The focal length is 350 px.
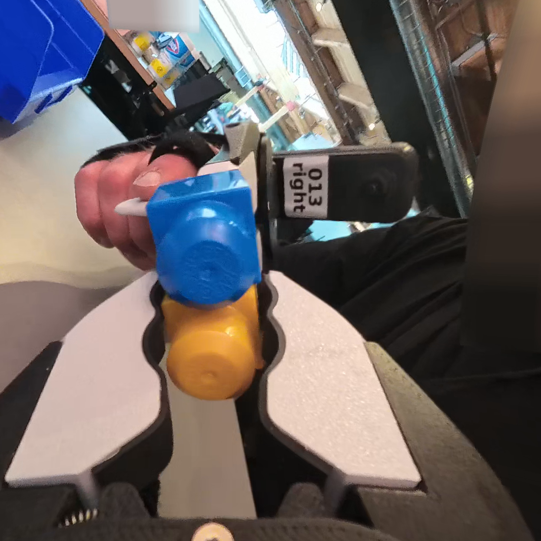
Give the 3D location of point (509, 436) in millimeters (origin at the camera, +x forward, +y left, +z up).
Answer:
(265, -163, -119)

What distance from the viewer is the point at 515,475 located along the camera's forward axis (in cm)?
24.9

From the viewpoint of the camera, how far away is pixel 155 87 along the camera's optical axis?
1.50 metres

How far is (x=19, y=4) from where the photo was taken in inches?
8.47

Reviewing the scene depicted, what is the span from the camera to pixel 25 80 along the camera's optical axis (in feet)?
0.78

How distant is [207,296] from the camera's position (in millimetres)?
92

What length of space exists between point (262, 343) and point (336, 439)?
4.7 centimetres

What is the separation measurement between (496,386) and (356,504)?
0.931 ft

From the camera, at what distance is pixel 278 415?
71 mm

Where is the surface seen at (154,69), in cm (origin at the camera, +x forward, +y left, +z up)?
(153.7, 51.4, 85.2)

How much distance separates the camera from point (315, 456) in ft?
0.21

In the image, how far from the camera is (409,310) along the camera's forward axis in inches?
14.05

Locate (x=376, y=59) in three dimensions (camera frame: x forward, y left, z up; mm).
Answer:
(4092, -1029, 2135)

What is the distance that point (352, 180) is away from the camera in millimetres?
230
